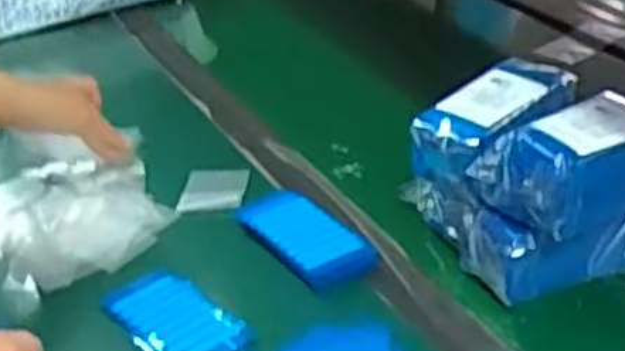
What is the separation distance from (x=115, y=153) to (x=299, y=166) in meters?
0.172

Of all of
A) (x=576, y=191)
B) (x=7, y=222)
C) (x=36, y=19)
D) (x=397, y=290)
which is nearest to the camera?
(x=576, y=191)

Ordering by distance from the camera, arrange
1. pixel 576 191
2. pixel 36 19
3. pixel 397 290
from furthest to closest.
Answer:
pixel 36 19 → pixel 397 290 → pixel 576 191

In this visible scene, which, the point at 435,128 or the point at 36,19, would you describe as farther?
the point at 36,19

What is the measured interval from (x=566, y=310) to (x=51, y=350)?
405mm

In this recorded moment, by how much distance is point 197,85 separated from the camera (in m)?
1.056

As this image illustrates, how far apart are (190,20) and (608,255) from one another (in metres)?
0.797

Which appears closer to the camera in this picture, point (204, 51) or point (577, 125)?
point (577, 125)

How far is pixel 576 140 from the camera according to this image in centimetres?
65.3

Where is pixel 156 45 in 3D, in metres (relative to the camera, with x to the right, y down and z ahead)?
(-0.187, -0.155, 1.156)

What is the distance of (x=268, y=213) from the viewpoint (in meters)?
0.807

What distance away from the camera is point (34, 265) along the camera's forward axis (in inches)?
31.08

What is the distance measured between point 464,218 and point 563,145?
0.106 meters

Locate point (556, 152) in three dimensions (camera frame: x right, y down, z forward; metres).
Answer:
(0.160, -0.015, 0.646)

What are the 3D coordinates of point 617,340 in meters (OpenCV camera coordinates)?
(0.223, 0.121, 0.721)

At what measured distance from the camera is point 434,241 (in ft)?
2.615

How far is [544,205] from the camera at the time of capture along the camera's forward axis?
651 millimetres

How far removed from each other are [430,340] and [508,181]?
0.121m

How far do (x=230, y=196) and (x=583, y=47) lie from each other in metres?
0.469

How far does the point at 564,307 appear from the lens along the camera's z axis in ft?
2.402

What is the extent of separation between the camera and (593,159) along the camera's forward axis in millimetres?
651

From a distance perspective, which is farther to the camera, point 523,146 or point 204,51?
point 204,51

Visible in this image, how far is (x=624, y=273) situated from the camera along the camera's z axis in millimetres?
719
